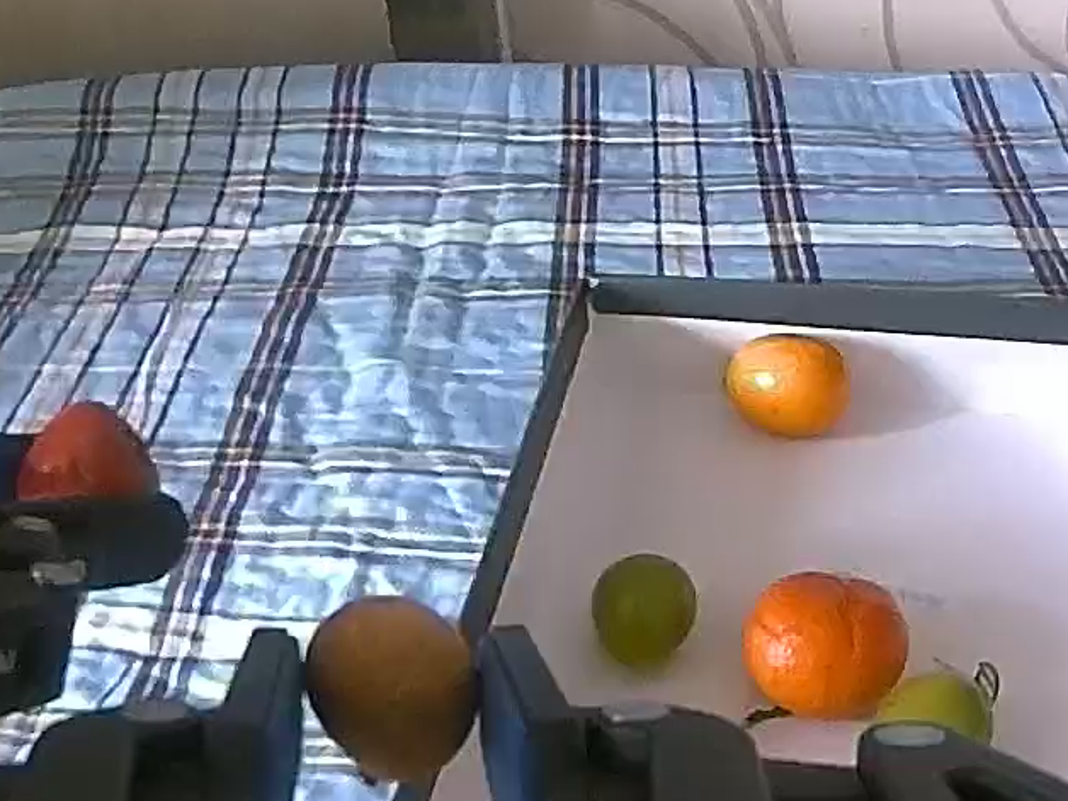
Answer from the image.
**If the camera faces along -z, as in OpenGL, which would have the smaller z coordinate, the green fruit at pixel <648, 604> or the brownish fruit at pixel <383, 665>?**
the green fruit

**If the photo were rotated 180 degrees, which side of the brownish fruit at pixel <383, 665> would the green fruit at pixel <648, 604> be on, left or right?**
left

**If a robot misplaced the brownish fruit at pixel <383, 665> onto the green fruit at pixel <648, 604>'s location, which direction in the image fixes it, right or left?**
left

